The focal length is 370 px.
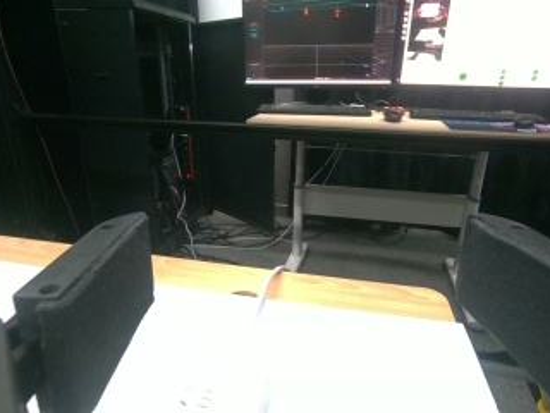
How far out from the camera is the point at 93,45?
1.514m

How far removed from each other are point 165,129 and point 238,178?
3.398 ft

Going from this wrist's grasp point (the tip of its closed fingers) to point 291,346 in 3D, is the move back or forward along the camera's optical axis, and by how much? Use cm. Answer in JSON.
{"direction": "forward", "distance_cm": 25.5}

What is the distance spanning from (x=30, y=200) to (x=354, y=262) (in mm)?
1532

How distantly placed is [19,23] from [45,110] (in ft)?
1.000

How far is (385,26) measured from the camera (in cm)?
152.3

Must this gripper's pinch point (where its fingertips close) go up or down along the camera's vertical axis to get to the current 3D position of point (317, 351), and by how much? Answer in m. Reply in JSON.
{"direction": "down", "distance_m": 0.134}

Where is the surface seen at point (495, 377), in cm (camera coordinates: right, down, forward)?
(74.8, 58.0, 128.4)

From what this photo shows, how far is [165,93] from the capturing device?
2.000 meters

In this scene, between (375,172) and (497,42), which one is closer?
(497,42)

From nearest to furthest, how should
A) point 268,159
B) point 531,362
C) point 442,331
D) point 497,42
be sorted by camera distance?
point 531,362, point 442,331, point 497,42, point 268,159

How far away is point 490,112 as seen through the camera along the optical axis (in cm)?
142.0

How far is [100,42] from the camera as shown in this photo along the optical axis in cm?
150.8

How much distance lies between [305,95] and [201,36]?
2.372ft

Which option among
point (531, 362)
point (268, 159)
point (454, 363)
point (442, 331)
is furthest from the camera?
point (268, 159)

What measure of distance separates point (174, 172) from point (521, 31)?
170.0cm

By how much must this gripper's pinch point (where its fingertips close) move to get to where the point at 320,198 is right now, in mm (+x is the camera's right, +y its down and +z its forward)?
(222, -45, 1776)

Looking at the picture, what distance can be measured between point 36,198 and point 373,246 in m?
1.703

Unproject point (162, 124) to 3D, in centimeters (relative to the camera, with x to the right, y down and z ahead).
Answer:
(-35.7, -25.9, 117.1)

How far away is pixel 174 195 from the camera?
6.688 feet

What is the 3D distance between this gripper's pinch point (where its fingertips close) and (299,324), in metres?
0.312

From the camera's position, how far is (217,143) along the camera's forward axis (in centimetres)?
224.2

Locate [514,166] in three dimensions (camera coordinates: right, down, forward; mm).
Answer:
(1313, -222, 2080)

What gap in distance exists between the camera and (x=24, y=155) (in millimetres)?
1408

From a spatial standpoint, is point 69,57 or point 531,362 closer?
point 531,362

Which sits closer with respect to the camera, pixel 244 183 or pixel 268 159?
pixel 268 159

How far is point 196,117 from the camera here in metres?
2.240
